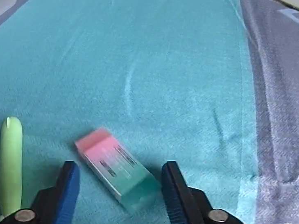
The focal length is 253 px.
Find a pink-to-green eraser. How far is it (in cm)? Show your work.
Location: (117, 167)
Edges: (100, 181), (131, 155)
Apparent span = √((131 - 100)² + (181 - 155)²) = 40 px
Real span ≈ 2.1 cm
Distance from the camera = focal length · real span / apparent span = 253 · 2.1 / 40 = 13.3 cm
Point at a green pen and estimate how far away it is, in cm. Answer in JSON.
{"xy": [11, 163], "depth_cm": 12.7}
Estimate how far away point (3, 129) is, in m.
0.14
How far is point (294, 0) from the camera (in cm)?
23.6
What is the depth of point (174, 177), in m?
0.11
